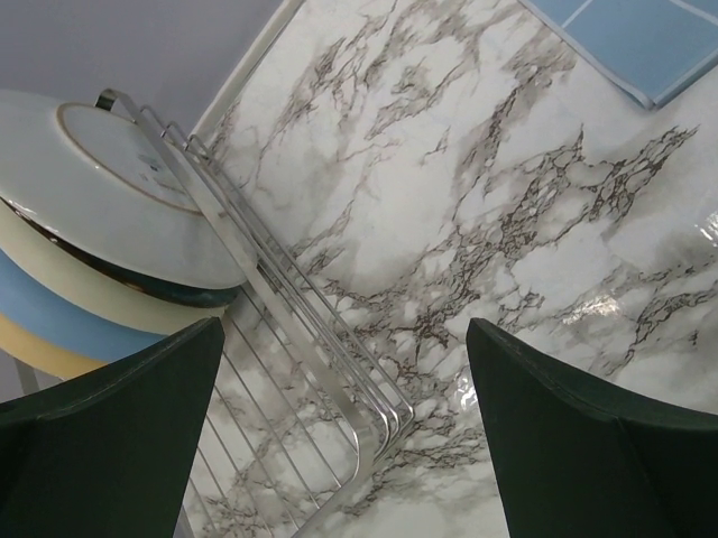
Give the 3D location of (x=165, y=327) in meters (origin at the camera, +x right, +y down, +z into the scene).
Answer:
(-0.139, 0.038, 0.310)

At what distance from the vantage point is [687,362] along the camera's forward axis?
0.234 metres

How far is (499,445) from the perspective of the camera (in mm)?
118

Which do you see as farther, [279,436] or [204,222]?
[279,436]

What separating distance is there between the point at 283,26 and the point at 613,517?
1.564ft

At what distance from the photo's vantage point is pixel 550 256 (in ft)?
0.910

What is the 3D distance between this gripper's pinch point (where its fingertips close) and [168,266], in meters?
0.170

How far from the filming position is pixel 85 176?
257 mm

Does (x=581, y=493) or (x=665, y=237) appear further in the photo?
(x=665, y=237)

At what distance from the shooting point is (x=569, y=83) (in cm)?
27.7

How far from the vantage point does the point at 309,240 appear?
1.286 ft

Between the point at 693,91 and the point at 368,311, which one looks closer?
the point at 693,91

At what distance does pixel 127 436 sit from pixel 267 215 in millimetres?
348

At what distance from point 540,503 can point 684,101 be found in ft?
0.831

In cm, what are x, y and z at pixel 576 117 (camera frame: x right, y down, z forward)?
(13.5, -9.9, 27.4)

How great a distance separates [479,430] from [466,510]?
0.183 ft

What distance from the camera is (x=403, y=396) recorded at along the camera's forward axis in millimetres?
328

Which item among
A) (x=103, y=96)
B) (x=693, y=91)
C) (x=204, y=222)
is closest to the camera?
(x=693, y=91)

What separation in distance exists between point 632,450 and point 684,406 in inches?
8.86

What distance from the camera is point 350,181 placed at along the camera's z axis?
0.370m

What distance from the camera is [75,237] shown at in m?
0.235

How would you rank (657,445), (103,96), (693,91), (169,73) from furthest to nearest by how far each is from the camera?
(169,73), (103,96), (693,91), (657,445)

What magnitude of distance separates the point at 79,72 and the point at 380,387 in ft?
1.290

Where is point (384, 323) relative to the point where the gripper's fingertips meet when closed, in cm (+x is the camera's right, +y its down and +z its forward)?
(2.4, 1.9, 19.3)

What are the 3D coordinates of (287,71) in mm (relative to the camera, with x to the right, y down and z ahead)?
(-72, -197, 424)

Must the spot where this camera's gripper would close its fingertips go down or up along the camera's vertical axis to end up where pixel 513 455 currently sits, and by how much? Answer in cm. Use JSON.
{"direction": "down", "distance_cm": 2.6}

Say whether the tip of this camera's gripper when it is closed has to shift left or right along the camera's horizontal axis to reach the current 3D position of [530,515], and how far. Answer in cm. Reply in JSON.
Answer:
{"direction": "right", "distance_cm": 4.4}
